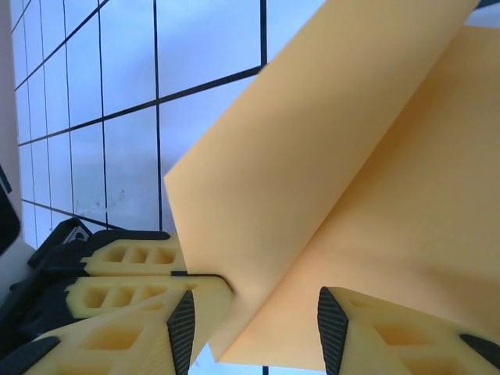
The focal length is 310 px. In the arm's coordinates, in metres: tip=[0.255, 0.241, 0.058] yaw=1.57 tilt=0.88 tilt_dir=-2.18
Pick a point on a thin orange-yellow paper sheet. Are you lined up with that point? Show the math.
Thin orange-yellow paper sheet: pixel (254, 189)
Spot straight below the gripper: (334, 273)
Gap right in the image ≈ -0.005 m
Gap up in the image ≈ 0.035 m
Image right, in the arm's axes = (cos(yaw), sin(yaw)) = (cos(1.57), sin(1.57)) = (0.001, 1.000)
Image up, in the arm's axes = (-sin(yaw), cos(yaw)) = (-1.000, 0.001)
Move = gap right × image right + gap up × image up = -0.005 × (0.001, 1.000) + 0.035 × (-1.000, 0.001) = (-0.035, -0.005) m
Goal = tip + move = (0.255, 0.241) + (-0.035, -0.005) = (0.220, 0.236) m
Length of the move = √((-0.035)² + (-0.005)²) = 0.035 m
Lined up (within 0.02 m)? 0.035 ≥ 0.02, so no
